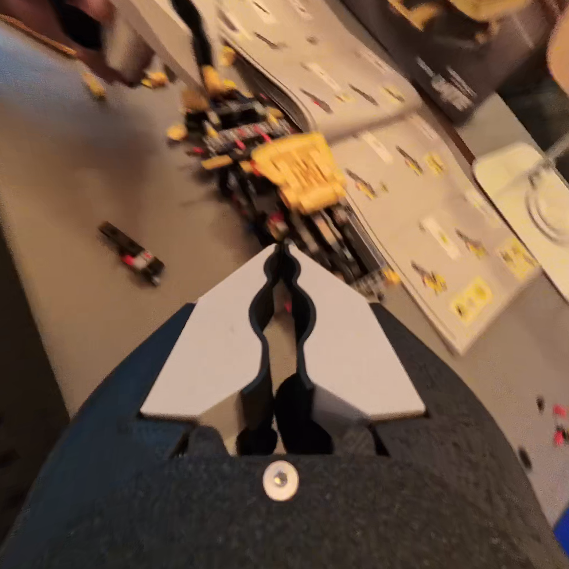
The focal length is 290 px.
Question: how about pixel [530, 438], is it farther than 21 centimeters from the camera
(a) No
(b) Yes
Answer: (b)

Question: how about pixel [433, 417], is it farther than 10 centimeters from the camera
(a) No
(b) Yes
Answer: (a)

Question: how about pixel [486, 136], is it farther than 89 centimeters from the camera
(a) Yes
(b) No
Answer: (b)

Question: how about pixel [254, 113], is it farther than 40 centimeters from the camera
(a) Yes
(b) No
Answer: (b)

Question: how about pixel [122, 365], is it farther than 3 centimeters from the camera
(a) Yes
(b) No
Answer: (a)

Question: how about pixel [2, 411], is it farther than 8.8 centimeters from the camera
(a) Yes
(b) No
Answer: (a)

